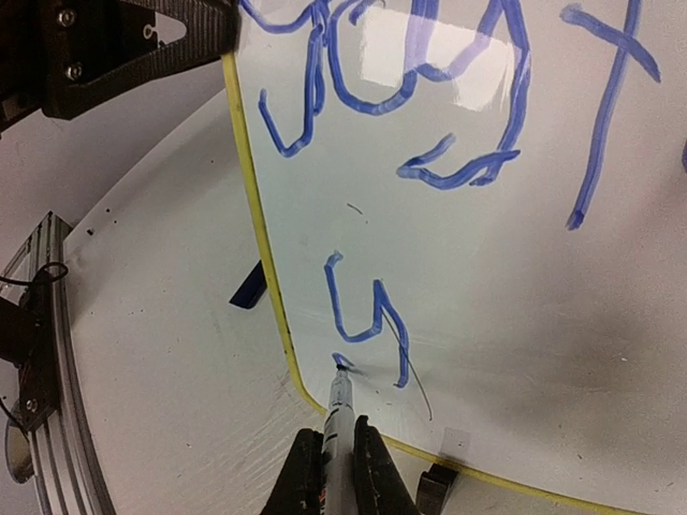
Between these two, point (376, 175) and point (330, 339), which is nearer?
point (376, 175)

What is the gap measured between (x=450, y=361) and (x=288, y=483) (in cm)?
7.1

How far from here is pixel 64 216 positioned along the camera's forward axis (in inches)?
17.07

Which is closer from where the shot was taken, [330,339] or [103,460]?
[330,339]

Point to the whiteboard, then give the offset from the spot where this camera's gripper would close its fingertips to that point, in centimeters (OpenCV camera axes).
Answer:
[537, 323], offset (5.4, -3.3, -0.1)

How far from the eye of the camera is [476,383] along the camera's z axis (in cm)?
11.5

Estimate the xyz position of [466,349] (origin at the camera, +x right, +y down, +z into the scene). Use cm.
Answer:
(4.2, 2.9, 11.1)

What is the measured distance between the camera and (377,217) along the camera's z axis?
10.5 cm

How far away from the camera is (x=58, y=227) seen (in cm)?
42.3

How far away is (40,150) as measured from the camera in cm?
35.6

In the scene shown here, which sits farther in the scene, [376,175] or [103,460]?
[103,460]

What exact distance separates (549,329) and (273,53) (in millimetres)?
112

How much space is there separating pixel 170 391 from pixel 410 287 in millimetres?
215

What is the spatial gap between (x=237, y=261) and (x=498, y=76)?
24.2cm

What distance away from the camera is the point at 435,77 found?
0.077 metres

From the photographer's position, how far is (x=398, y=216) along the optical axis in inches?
4.00

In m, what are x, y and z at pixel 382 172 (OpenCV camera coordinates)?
(0.013, -0.024, 0.098)

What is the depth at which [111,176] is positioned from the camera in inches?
17.45
